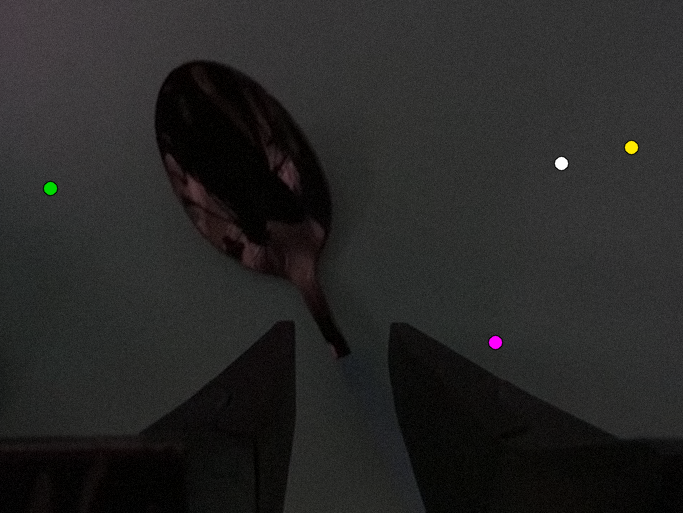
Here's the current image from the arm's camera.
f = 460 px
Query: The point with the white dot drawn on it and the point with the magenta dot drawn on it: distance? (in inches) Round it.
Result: around 2 inches
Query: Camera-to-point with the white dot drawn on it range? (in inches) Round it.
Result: around 4 inches
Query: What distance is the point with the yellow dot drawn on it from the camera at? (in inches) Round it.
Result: around 4 inches
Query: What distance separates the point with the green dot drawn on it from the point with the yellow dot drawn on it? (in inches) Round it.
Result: around 6 inches
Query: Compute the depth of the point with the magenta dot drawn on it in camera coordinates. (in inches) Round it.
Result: around 5 inches
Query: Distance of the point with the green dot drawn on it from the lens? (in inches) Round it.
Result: around 5 inches
